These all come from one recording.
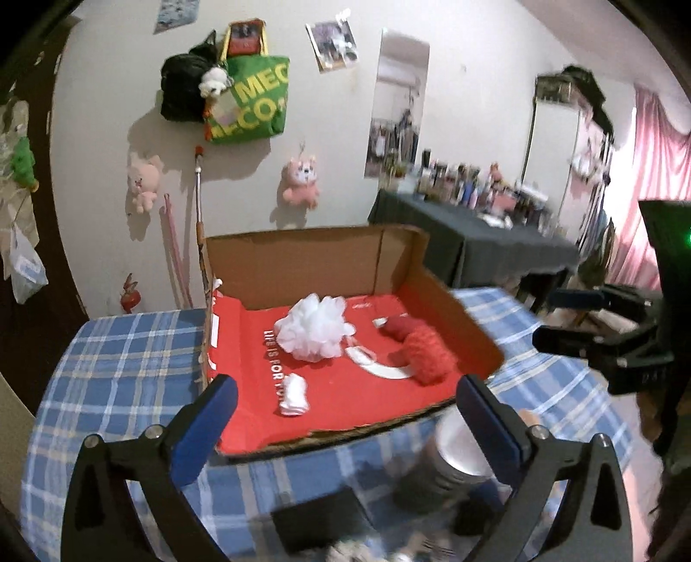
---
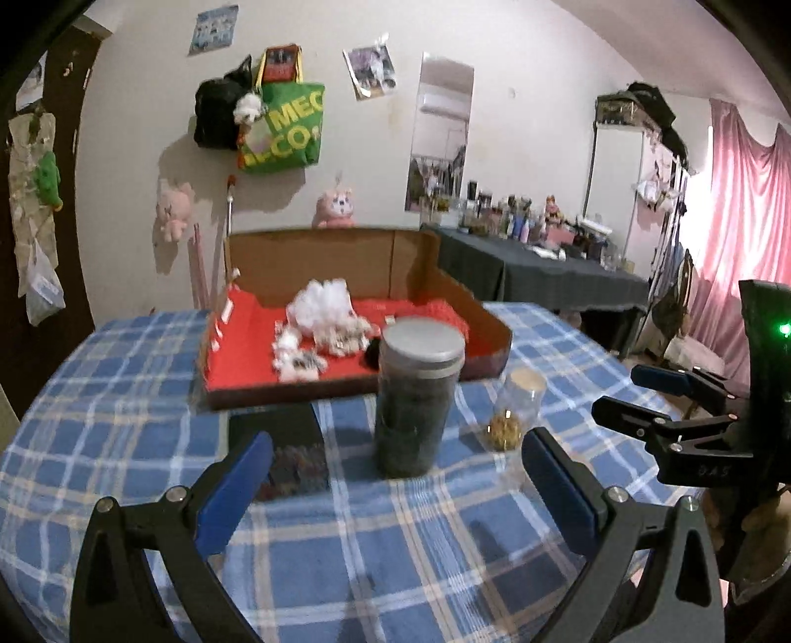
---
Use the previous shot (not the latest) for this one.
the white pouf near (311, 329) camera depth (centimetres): 32.6
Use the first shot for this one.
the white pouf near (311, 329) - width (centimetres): 9.3
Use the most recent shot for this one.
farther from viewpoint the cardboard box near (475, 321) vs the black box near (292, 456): cardboard box
